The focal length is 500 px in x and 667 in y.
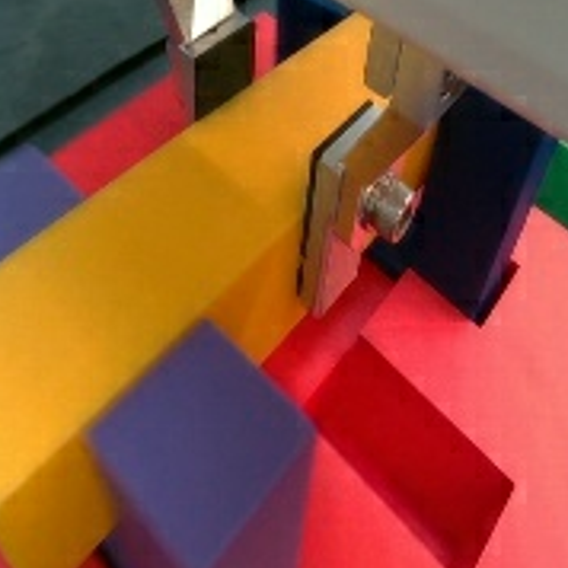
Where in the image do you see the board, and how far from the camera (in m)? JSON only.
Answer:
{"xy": [556, 524], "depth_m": 0.155}

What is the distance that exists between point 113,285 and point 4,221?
3.8 centimetres

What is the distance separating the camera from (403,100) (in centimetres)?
10.9

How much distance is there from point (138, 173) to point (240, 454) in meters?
0.060

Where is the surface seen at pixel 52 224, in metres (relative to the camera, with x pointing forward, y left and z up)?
(0.108, 0.052, 0.010)

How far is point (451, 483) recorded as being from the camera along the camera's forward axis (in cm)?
18.0

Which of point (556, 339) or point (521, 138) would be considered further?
point (556, 339)

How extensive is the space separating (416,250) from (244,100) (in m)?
0.087

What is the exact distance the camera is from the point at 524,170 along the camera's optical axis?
15.5cm

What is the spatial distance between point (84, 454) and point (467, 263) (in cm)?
14.1

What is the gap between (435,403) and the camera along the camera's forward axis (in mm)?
171

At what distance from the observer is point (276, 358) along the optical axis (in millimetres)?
186

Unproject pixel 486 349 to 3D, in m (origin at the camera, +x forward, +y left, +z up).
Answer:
(0.185, -0.072, -0.018)

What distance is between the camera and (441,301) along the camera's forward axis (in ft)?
0.637

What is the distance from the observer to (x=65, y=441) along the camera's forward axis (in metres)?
0.081

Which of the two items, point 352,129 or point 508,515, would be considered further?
point 508,515

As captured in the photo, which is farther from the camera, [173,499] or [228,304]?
[228,304]

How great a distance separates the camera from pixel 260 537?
0.088 metres
